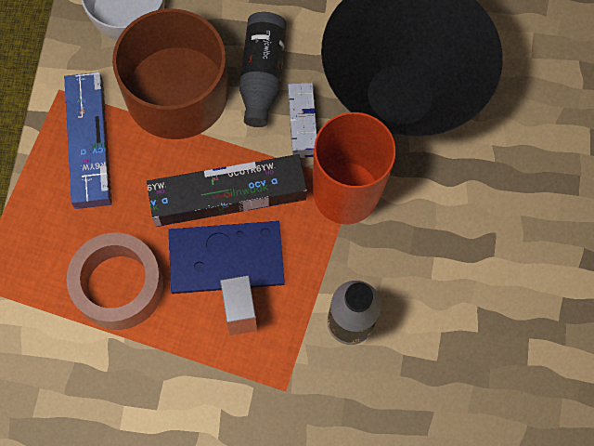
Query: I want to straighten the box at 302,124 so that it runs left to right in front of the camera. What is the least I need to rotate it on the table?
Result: 86°
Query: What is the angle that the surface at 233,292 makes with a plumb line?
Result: 90°
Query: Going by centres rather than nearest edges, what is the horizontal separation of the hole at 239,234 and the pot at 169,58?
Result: 214 mm
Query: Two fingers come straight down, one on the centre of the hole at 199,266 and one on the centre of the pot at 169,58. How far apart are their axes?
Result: 241 mm
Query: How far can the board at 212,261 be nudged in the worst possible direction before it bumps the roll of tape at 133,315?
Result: 9 mm
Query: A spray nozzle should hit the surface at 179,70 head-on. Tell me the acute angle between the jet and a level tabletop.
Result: 90°
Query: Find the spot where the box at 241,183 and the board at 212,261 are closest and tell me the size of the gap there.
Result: 8 mm
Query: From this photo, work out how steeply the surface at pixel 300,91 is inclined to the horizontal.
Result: 0°
